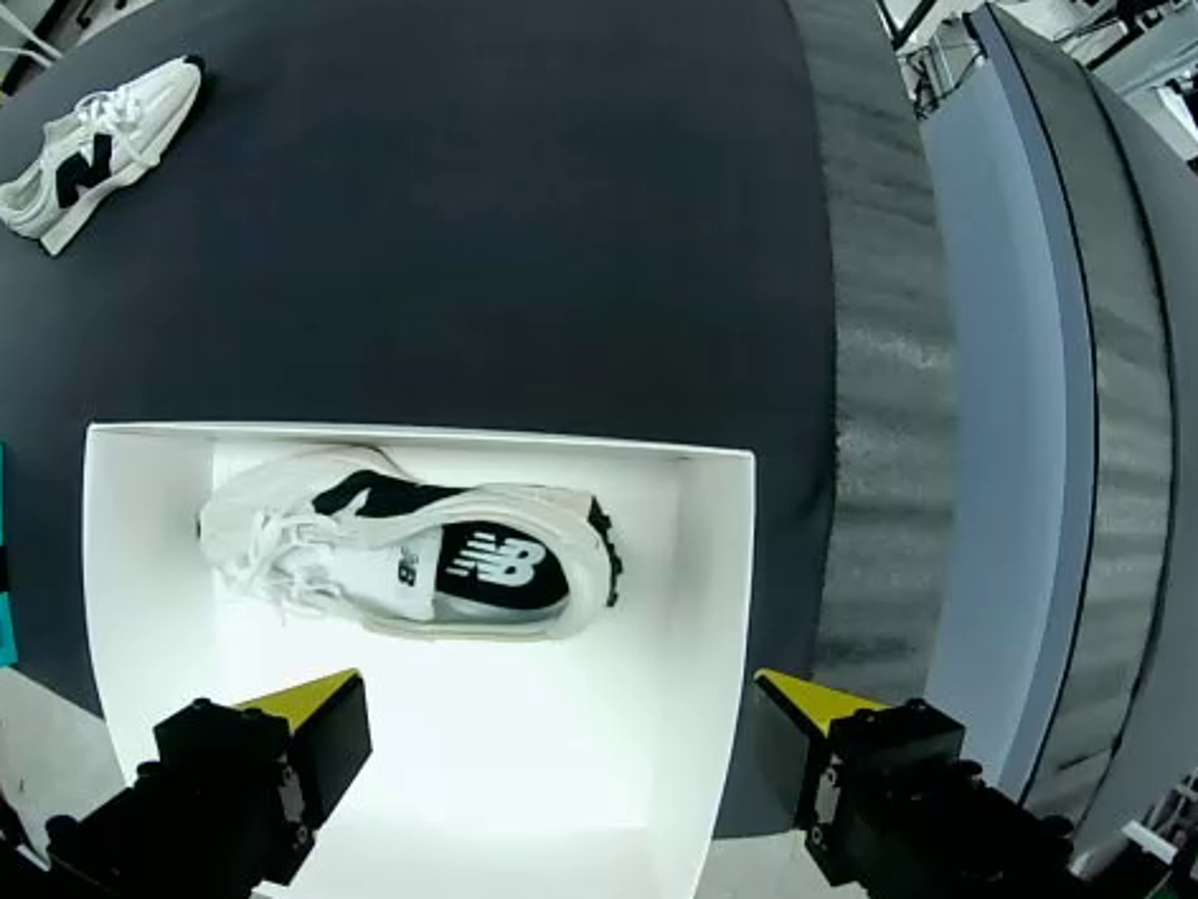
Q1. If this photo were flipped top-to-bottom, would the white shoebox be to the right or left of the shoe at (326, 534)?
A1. right

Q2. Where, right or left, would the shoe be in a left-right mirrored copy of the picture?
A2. right

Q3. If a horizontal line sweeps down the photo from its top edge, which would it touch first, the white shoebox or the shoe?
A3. the shoe

